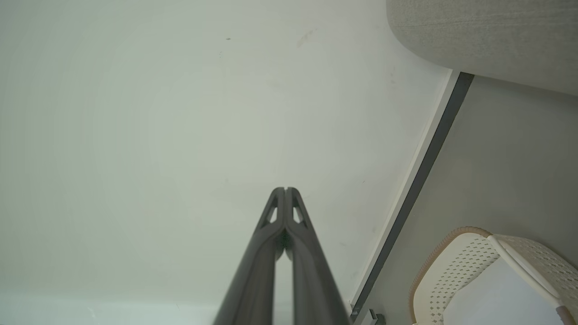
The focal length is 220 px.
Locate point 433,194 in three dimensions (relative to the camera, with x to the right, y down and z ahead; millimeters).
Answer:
(431, 45, 649)

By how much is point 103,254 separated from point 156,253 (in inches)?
7.58

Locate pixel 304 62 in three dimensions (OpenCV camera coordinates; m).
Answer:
(0.034, -0.262, 0.493)

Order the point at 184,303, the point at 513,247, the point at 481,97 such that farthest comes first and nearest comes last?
the point at 184,303
the point at 481,97
the point at 513,247

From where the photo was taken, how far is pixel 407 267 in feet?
2.423

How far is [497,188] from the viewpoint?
46.3cm

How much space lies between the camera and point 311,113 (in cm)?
55.3

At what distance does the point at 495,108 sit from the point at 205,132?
2.238 feet

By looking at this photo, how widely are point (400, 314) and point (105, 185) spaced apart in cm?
103.8

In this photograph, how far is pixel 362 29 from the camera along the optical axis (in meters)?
0.464

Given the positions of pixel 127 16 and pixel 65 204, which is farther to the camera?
pixel 65 204

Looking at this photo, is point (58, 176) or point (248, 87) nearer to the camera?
point (248, 87)

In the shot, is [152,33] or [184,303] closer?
[152,33]

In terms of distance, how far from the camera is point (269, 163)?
62.1cm

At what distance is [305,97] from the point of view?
532 millimetres

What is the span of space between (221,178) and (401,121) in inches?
20.38

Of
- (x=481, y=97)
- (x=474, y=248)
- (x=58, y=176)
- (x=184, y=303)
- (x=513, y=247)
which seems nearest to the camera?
(x=513, y=247)

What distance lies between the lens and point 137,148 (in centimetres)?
57.7

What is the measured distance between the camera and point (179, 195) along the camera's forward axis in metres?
0.661

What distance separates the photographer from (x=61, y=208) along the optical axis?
65.9 centimetres

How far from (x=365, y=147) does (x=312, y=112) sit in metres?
0.183

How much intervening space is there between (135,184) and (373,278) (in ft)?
3.093

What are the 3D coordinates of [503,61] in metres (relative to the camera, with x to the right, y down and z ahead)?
(0.206, -0.114, 0.199)
